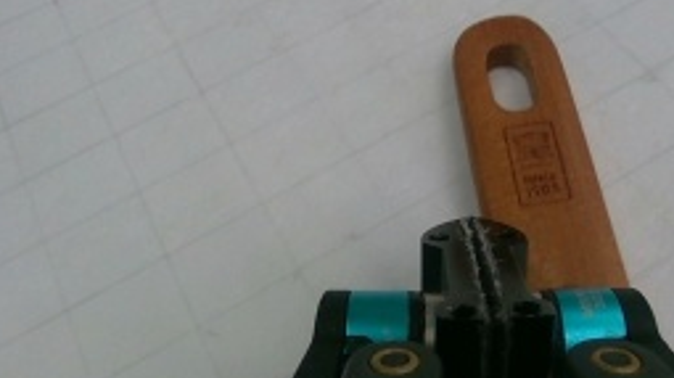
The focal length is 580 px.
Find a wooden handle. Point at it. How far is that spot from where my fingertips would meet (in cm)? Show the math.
Where the fingertips would meet: pixel (454, 281), depth: about 11.2 cm
Wooden handle: pixel (540, 194), depth: about 11.8 cm
Forward = object depth - fingertip depth = 11.8 - 11.2 = 0.6 cm
Right of the fingertips: about 1.8 cm
Down from the fingertips: about -1.8 cm
Distance = sqrt(forward^2 + right^2 + down^2) = sqrt(0.6^2 + 1.8^2 + (-1.8)^2) = 2.6 cm
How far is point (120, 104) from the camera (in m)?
0.148
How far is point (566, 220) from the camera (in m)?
0.115
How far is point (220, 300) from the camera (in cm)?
12.2
